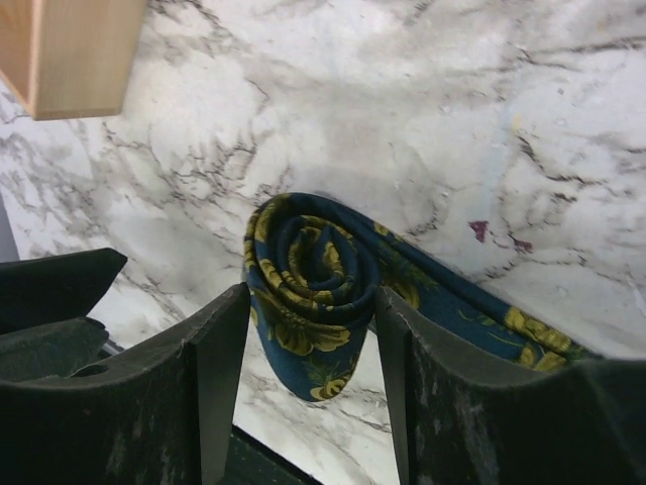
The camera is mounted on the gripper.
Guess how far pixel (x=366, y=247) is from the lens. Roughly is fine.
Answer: ~18 cm
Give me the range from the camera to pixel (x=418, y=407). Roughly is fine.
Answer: ~8 cm
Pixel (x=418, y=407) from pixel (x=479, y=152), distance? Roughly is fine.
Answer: ~10 cm
